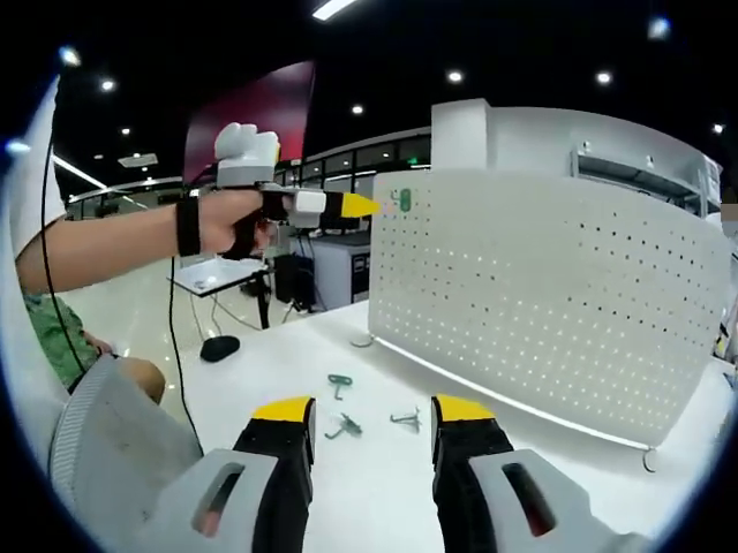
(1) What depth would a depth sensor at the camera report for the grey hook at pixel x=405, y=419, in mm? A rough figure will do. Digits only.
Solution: 320
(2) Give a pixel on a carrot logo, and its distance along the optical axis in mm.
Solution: no carrot logo in this image
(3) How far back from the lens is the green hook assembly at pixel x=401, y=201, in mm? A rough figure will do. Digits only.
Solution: 440
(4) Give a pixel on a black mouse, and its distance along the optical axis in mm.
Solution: x=219, y=346, 430 millimetres
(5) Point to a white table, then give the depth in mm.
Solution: x=288, y=357, 465 millimetres
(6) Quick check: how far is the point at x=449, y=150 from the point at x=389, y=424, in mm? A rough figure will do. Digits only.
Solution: 2848
